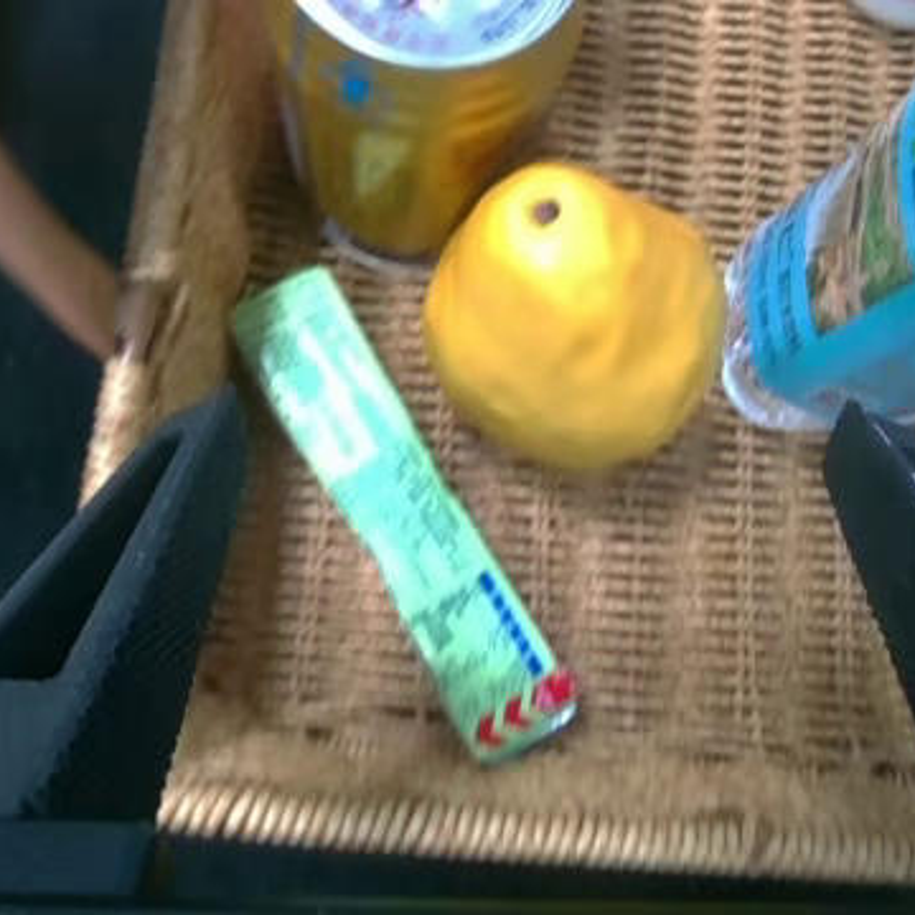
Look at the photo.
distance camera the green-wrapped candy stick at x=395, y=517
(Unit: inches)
Somewhere near 7.8 inches.
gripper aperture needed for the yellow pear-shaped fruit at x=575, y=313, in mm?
65 millimeters or so.
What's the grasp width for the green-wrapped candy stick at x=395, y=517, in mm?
About 24 millimeters across.
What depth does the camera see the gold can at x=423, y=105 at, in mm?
It's about 156 millimeters away.
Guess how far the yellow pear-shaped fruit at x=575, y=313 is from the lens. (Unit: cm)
16.6 centimeters from the camera.
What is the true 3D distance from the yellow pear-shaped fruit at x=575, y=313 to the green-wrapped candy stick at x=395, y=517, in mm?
That's roughly 67 millimeters.
